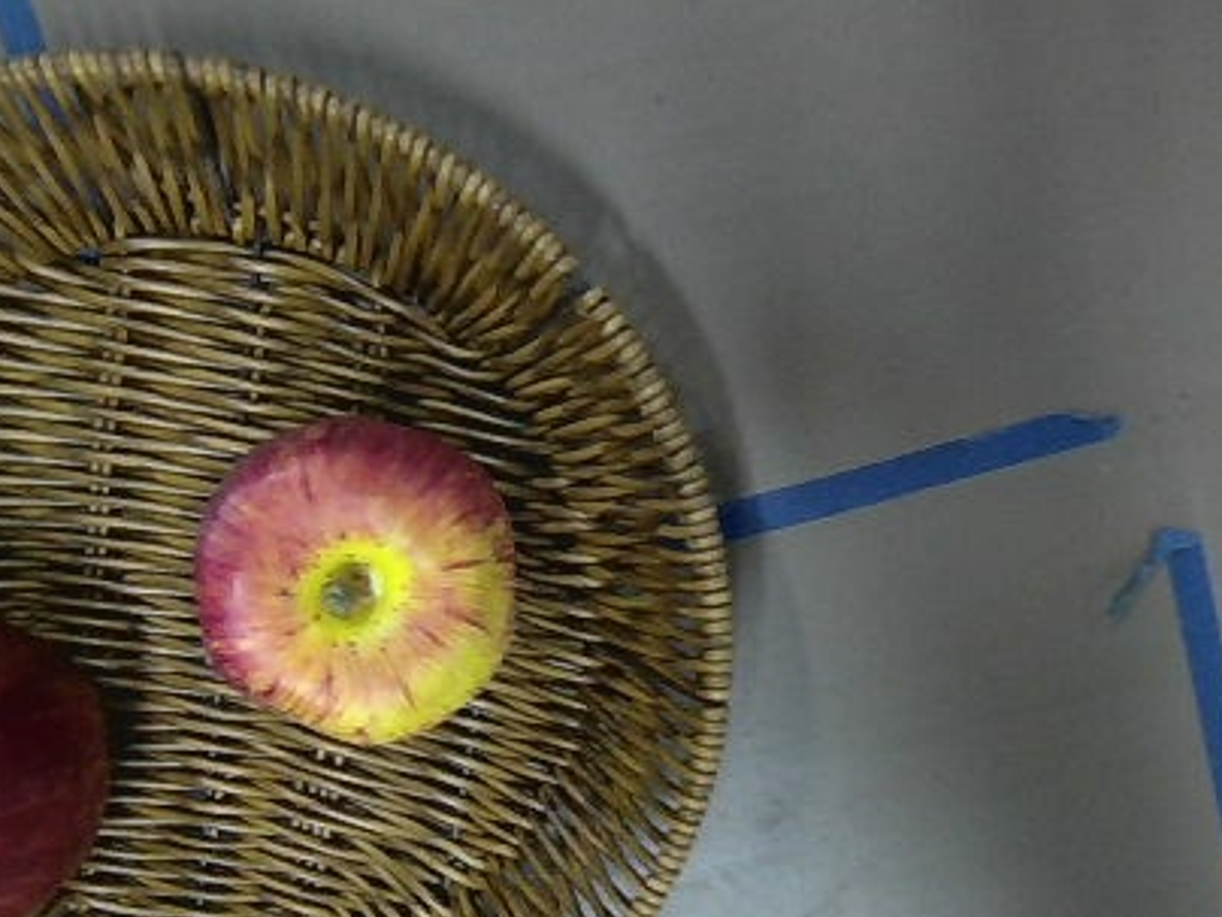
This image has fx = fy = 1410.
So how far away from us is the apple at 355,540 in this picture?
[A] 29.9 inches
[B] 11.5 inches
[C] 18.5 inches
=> [B]
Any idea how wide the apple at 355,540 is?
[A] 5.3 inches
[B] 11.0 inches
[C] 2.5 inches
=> [C]
